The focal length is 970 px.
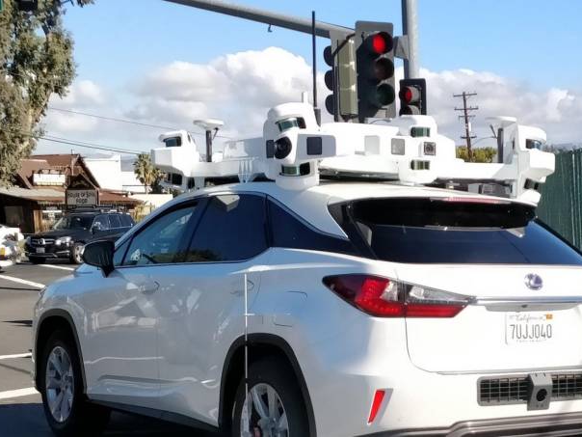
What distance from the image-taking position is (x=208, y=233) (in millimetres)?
6120

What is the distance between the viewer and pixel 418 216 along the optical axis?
16.9ft

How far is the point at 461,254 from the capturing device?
4.95m

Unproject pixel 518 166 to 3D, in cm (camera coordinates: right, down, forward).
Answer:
(151, -35, 642)

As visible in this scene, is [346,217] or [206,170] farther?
[206,170]

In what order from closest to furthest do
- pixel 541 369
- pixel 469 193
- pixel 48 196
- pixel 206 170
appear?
pixel 541 369, pixel 469 193, pixel 206 170, pixel 48 196

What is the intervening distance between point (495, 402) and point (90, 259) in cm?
338

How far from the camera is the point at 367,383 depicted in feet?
15.0

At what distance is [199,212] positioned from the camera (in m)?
6.28

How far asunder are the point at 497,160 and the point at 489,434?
262cm

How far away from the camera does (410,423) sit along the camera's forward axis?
4544mm

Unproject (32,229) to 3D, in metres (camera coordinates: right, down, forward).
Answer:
(-18.29, 0.75, 69.47)

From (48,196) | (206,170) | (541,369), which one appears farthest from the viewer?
(48,196)

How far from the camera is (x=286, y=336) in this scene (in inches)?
197

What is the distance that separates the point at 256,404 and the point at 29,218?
67.3 metres

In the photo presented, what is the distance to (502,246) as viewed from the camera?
16.9 ft

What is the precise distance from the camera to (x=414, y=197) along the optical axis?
517cm

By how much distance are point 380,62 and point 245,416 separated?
297 inches

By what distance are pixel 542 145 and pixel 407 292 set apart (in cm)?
254

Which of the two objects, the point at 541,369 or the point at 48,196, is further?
the point at 48,196

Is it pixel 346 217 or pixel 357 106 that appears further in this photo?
pixel 357 106

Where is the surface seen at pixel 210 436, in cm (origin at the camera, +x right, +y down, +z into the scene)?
(-62, 167, 750)

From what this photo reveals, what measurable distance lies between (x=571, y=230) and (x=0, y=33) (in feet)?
110
